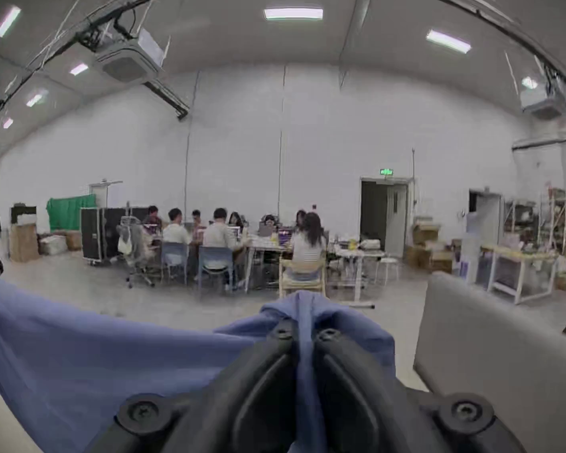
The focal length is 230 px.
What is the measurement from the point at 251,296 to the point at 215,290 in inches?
23.84

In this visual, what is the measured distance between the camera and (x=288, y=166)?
557.1 centimetres

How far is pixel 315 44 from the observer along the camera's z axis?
14.519 feet

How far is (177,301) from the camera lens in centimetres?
284.8

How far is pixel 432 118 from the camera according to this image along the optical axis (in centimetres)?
518.5

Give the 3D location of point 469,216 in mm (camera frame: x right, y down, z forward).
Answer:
(3512, -186, 3332)

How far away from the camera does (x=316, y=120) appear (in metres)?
5.432

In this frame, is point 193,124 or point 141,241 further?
point 193,124

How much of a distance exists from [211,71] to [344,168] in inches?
188.28

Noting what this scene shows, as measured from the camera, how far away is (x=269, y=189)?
18.525 ft

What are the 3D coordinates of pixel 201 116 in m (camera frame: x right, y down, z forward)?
(-2.302, -2.994, 5.577)

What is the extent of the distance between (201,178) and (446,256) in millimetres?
6214

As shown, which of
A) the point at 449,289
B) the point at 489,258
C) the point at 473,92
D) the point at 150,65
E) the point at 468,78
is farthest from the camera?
the point at 473,92

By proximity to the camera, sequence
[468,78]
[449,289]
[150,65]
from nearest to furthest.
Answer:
1. [449,289]
2. [150,65]
3. [468,78]

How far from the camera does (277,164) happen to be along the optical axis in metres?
5.581

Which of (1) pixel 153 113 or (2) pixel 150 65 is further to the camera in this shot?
(1) pixel 153 113

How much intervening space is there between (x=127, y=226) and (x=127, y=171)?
405.6 cm

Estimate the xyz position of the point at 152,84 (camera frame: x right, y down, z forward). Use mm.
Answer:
(-2799, -2939, 3667)

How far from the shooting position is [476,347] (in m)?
0.491

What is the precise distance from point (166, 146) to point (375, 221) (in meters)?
6.391

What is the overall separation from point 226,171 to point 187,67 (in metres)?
3.517

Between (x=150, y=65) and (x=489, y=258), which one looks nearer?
(x=150, y=65)

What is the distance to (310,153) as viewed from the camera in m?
5.519
